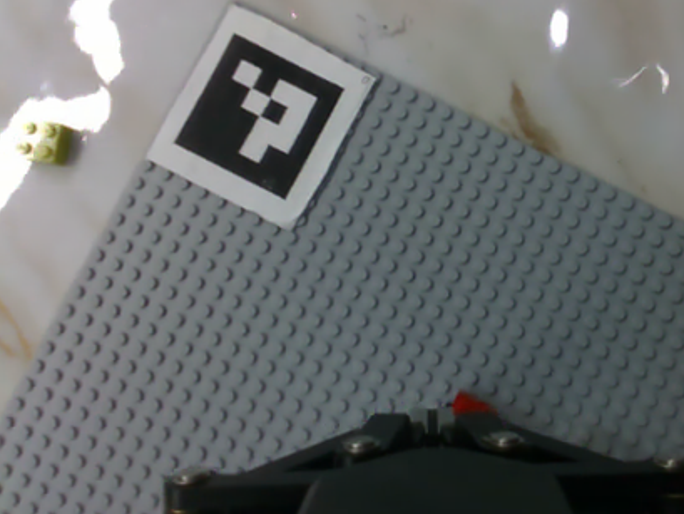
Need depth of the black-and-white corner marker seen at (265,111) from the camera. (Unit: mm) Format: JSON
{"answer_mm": 301}

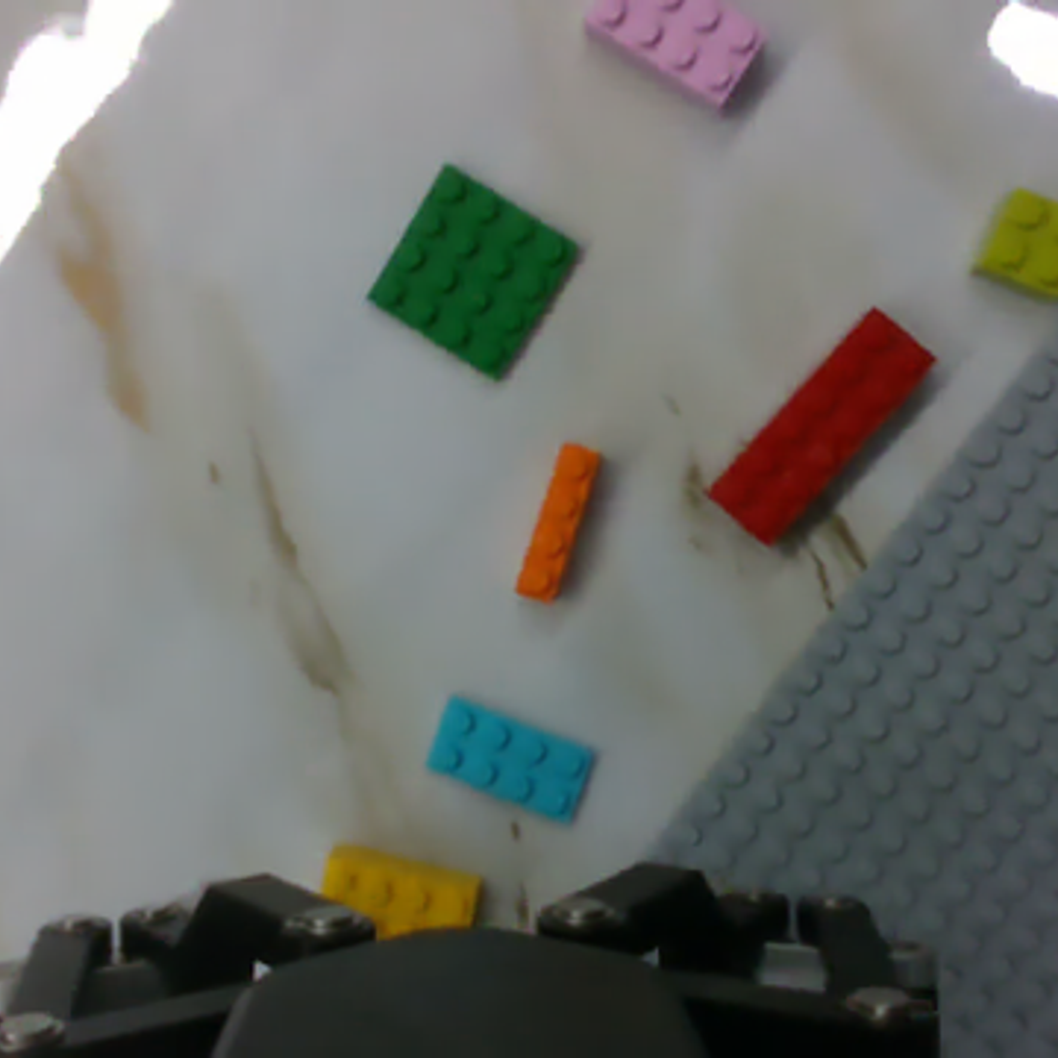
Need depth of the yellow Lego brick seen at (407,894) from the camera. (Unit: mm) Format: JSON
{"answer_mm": 271}

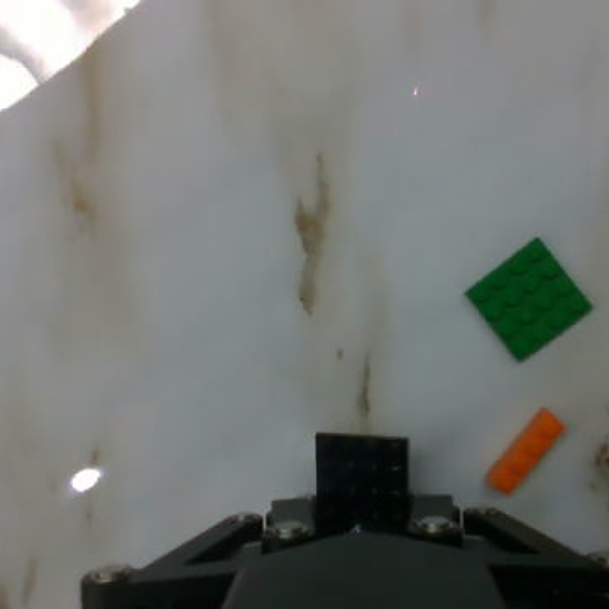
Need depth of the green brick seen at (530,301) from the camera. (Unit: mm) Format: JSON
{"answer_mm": 266}

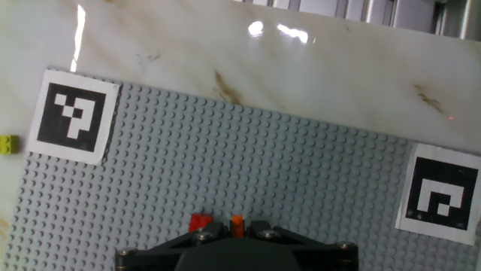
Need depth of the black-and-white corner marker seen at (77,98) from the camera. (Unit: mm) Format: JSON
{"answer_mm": 288}

